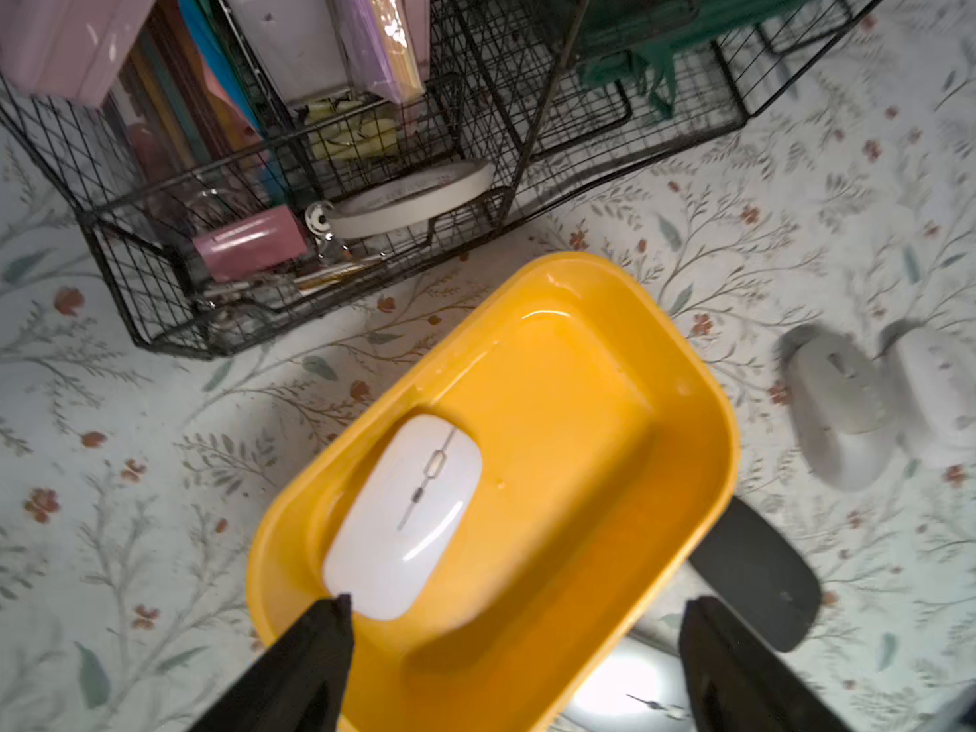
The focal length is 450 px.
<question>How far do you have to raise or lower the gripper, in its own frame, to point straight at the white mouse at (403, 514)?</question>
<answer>down: 90 millimeters</answer>
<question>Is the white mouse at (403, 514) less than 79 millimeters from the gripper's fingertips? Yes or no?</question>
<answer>no</answer>
